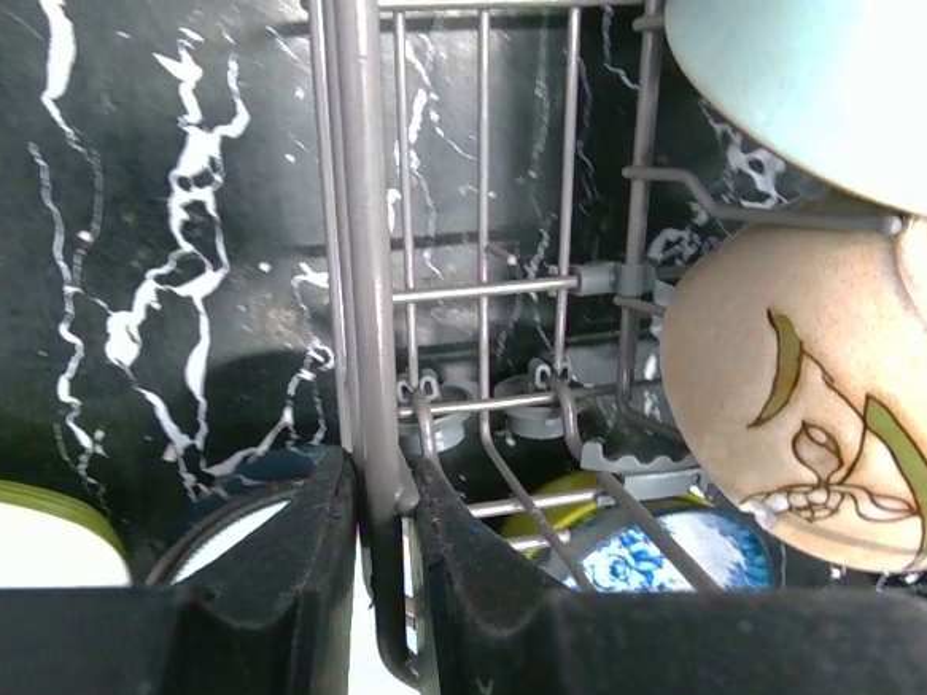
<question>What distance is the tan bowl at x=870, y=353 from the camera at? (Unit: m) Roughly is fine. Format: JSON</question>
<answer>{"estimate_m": 0.18}</answer>
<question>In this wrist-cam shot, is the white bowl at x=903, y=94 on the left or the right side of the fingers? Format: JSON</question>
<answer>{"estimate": "right"}</answer>
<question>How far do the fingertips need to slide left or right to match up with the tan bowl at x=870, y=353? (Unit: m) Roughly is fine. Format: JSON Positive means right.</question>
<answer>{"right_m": 0.13}</answer>
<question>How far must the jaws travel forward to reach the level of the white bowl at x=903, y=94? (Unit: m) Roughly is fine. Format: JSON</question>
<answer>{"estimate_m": 0.06}</answer>
